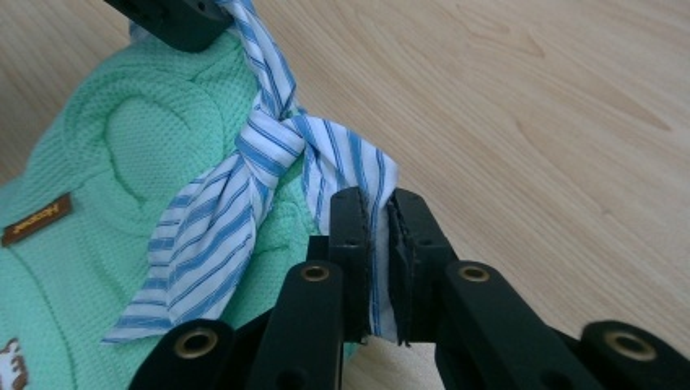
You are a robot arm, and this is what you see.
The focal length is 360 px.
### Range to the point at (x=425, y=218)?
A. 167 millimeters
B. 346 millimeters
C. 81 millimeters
C. 81 millimeters

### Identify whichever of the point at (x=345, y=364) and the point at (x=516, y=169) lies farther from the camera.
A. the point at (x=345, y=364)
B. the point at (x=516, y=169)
B. the point at (x=516, y=169)

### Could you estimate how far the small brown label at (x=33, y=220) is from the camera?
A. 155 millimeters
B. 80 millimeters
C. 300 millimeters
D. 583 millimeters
A. 155 millimeters

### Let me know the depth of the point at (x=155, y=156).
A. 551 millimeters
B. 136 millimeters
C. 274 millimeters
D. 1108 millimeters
B. 136 millimeters

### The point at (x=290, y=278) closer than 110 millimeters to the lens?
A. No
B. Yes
B. Yes

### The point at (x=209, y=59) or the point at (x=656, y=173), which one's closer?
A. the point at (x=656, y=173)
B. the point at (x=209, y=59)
B. the point at (x=209, y=59)

